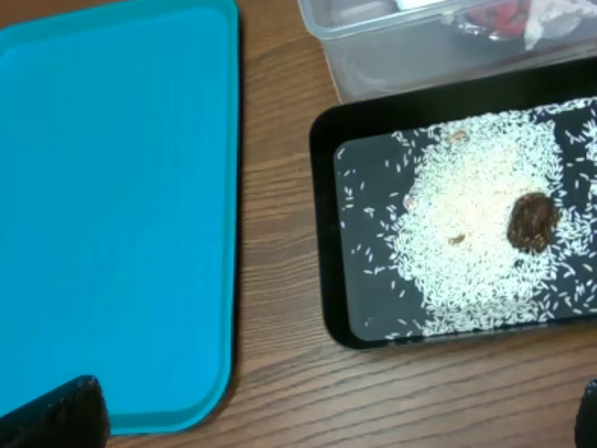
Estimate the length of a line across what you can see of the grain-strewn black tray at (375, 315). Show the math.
Real size ≈ 18.7 cm
Opposite edges: (517, 73), (548, 326)
Apparent size = sqrt((548 - 517)^2 + (326 - 73)^2) = 255 px
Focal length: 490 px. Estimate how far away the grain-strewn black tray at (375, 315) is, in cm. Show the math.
Distance = focal length * real size / apparent size = 490 * 18.7 / 255 = 35.9 cm
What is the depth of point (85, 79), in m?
0.499
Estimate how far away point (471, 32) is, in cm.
36.7
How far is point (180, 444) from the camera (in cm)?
37.0
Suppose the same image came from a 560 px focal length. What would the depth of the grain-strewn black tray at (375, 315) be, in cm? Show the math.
Distance = focal length * real size / apparent size = 560 * 18.7 / 255 = 41.1 cm
